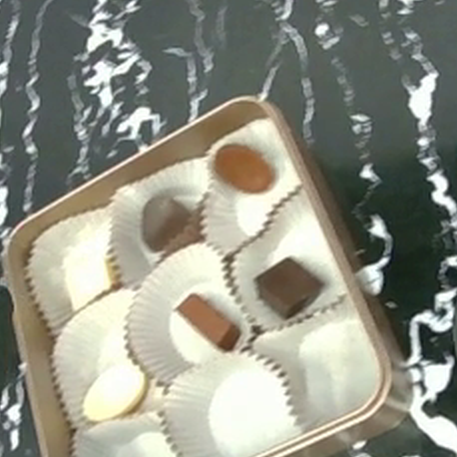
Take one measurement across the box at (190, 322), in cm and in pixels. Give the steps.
Real span ≈ 18.9 cm
Endpoints: (31, 399), (346, 247)
Span in the image = √((346 − 31)² + (399 − 247)²) = 350 px
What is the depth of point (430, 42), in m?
0.455
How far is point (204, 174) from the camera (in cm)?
46.4
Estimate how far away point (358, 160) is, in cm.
44.8
